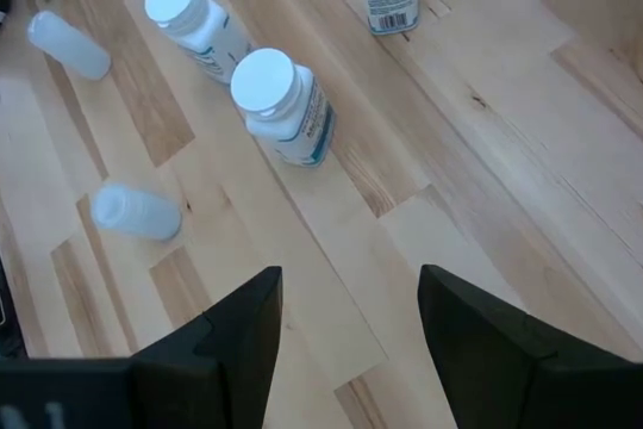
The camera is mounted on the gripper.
If every pixel's x is replaced by image width minus x, does the white bottle @ column 278, row 94 then sit to the left or right of the small bottle @ column 55, row 36?

left

Compared with the white bottle @ column 278, row 94, does the small bottle @ column 55, row 36 need the focus ring turned more toward infinity?

yes

Camera's-eye view: which sideways move, left or right, would risk hitting the small bottle @ column 55, row 36?

left

Does the small bottle @ column 55, row 36 fail to be farther from the lens than the white bottle @ column 278, row 94?

no

